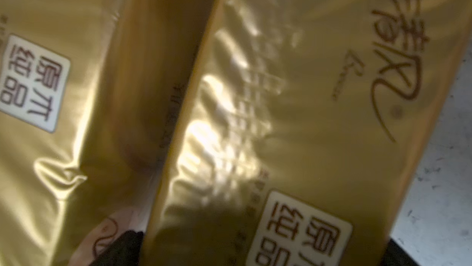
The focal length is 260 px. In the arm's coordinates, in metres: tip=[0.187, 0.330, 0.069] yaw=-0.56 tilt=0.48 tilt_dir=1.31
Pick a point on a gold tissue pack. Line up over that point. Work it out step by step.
Gold tissue pack: pixel (336, 38)
Spot straight below the gripper: (246, 246)
Offset right in the picture ≈ 0.027 m
Offset up in the picture ≈ 0.066 m
Picture right, in the arm's axes = (cos(yaw), sin(yaw)) = (cos(-0.56), sin(-0.56)) = (0.847, -0.531)
Picture up, in the arm's axes = (-sin(yaw), cos(yaw)) = (0.531, 0.847)
Move = offset right × picture right + offset up × picture up = 0.027 × (0.847, -0.531) + 0.066 × (0.531, 0.847) = (0.058, 0.042) m
Goal = tip + move = (0.187, 0.330) + (0.058, 0.042) = (0.245, 0.372) m
Distance to move = √(0.058² + 0.042²) = 0.072 m
Lined up before the move (within 0.02 m)? 0.072 ≥ 0.02, so no
